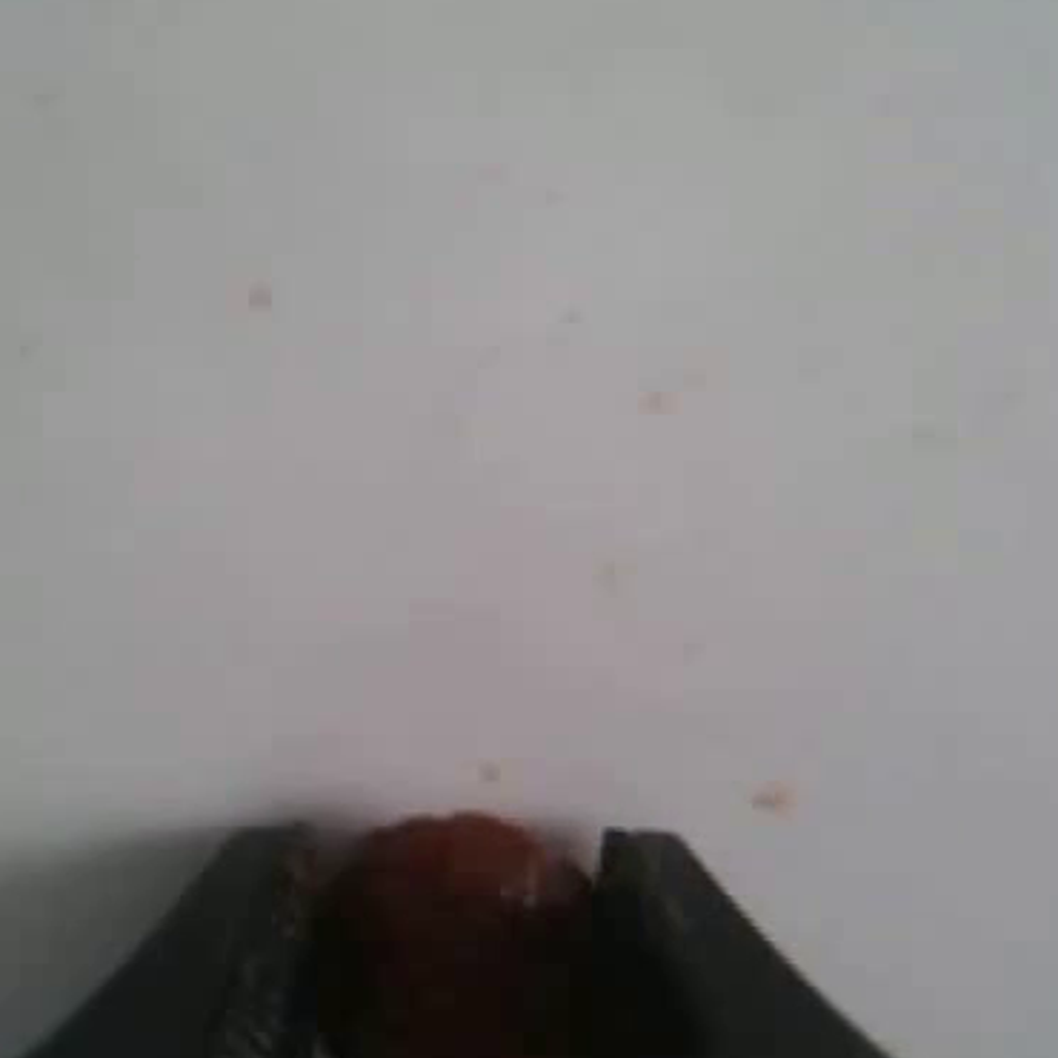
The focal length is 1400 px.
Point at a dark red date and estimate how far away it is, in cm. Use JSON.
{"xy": [447, 956], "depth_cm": 10.5}
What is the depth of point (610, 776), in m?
0.123
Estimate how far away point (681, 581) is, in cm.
11.9
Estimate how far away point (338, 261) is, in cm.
11.1
